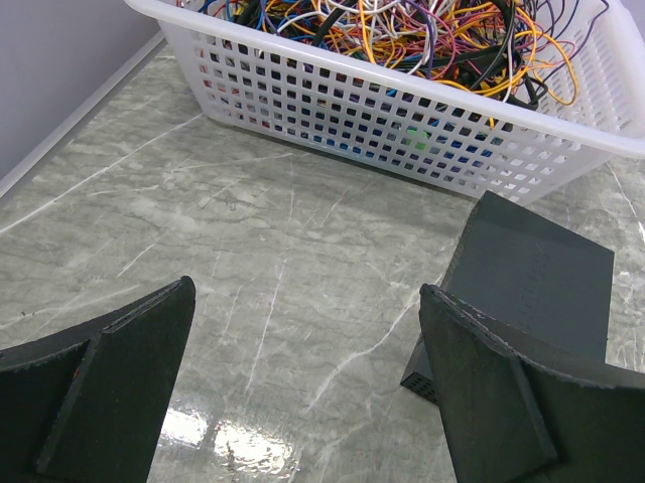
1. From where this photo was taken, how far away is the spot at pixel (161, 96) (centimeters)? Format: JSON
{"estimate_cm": 33.7}
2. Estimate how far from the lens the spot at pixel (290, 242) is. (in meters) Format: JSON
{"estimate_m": 0.272}
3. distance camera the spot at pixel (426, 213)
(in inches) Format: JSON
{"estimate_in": 12.0}
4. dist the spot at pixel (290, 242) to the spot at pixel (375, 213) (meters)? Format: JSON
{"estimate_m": 0.070}
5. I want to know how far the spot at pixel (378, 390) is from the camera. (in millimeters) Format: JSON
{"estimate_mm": 223}
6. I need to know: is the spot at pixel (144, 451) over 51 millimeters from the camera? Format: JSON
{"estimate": true}
